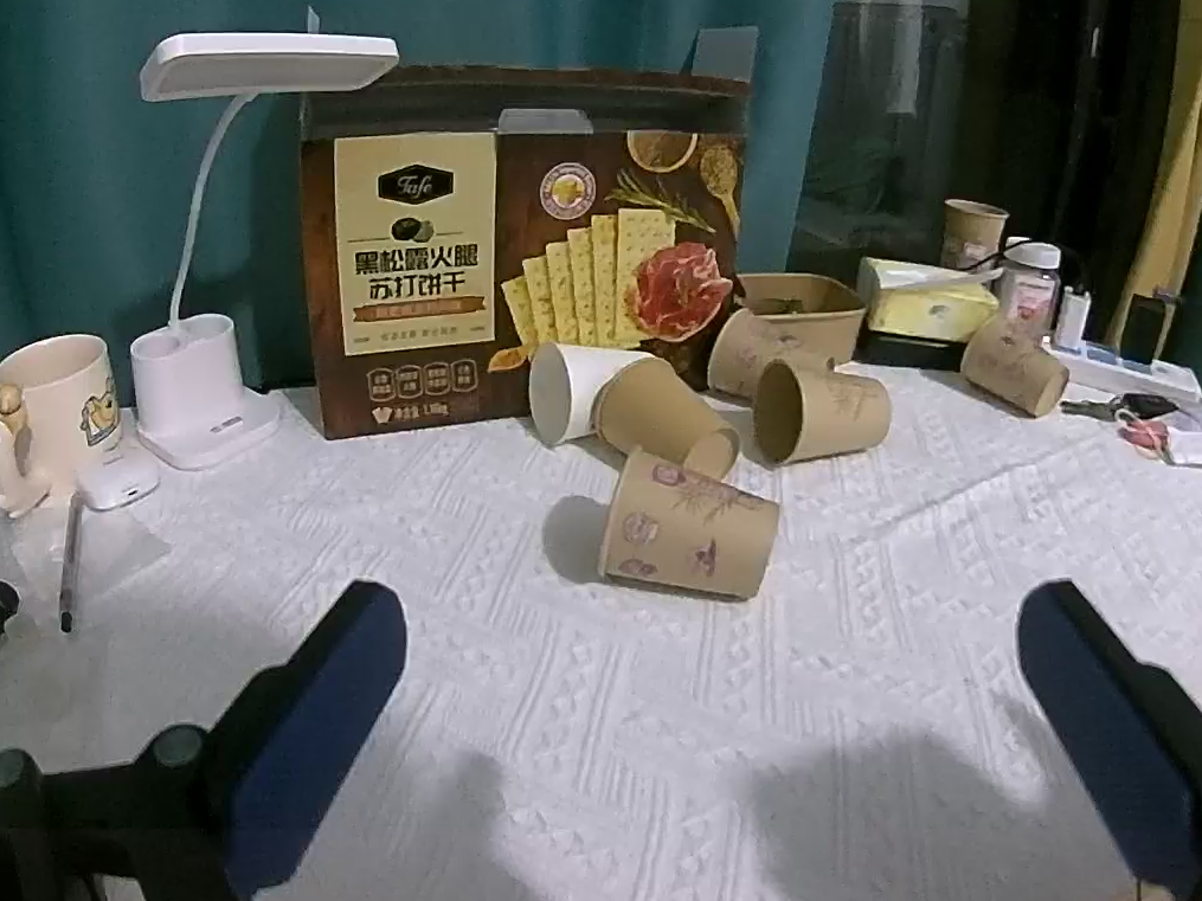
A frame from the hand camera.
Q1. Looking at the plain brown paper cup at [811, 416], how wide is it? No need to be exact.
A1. 6cm

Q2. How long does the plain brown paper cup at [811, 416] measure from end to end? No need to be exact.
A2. 10cm

